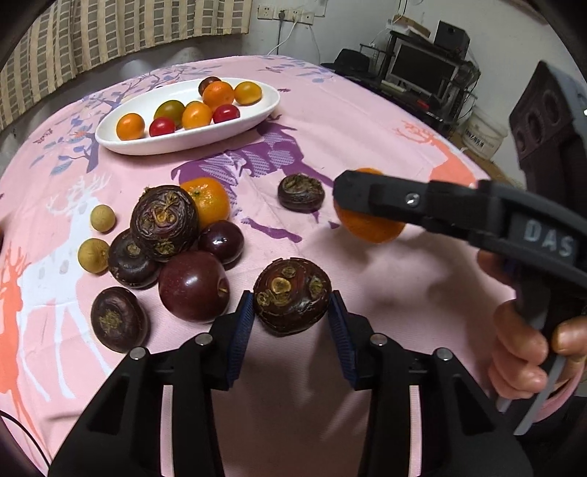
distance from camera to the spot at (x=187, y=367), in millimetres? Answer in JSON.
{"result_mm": 60}
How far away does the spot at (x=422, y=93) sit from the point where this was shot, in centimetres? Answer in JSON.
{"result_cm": 99.4}
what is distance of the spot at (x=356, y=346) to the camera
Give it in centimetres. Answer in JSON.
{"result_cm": 7.4}
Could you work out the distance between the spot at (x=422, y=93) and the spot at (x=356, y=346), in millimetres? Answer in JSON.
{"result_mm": 1547}
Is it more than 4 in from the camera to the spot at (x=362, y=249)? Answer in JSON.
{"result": true}
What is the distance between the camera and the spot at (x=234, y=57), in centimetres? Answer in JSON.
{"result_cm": 52.9}
